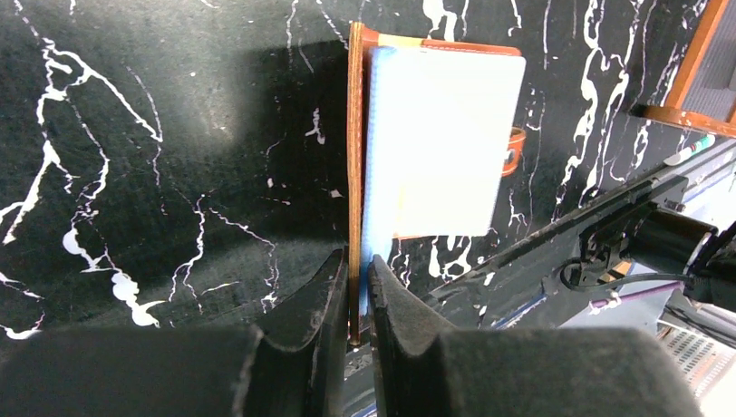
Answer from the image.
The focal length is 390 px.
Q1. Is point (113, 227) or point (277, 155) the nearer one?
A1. point (113, 227)

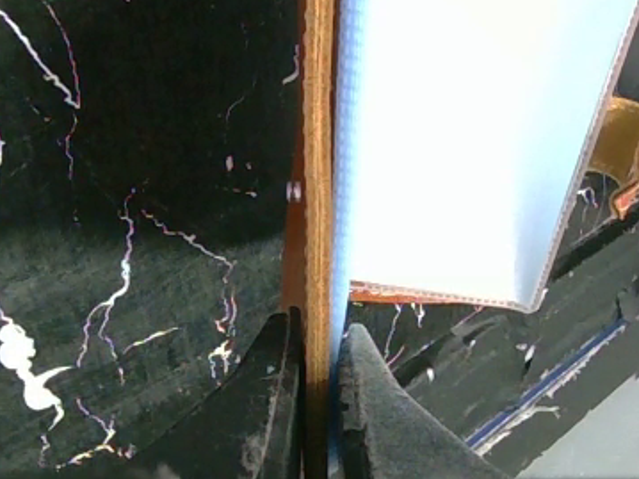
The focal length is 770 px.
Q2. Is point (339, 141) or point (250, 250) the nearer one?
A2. point (339, 141)

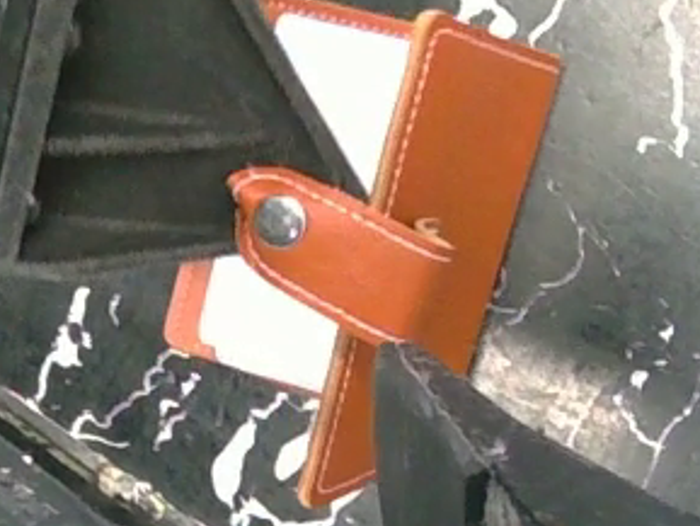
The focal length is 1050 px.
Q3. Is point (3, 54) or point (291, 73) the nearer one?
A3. point (3, 54)

